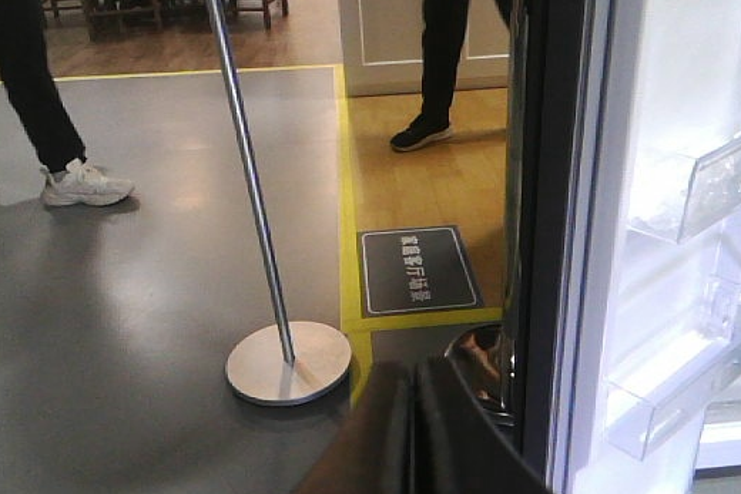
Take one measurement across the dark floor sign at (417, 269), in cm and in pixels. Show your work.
True span ~ 28.7 cm
Edges: (364, 274), (469, 265)
Span in the image = sqrt((469 - 364)**2 + (274 - 265)**2) = 105 px
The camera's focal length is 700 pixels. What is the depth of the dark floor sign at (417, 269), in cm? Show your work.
Depth = focal length * true span / span in the image = 700 * 28.7 / 105 = 191.3 cm
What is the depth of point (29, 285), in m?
1.939
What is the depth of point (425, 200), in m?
2.292
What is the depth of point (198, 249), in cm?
206.3
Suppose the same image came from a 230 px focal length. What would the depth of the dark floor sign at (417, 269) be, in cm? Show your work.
Depth = focal length * true span / span in the image = 230 * 28.7 / 105 = 62.9 cm
